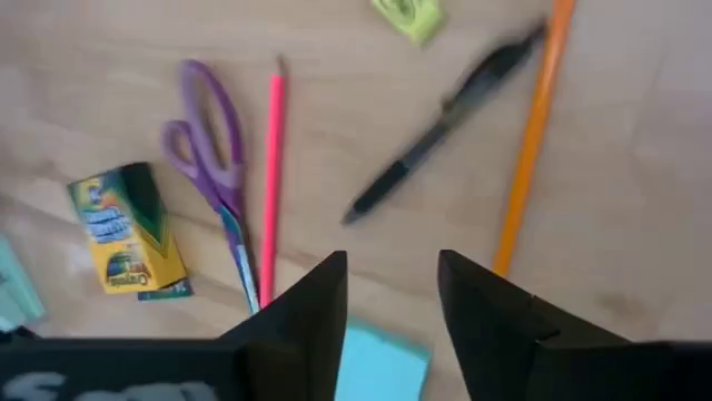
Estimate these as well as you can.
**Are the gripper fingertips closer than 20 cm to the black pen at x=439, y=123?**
Yes

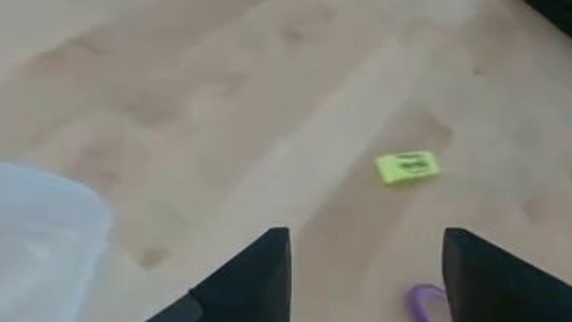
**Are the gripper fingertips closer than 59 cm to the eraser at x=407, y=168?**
Yes

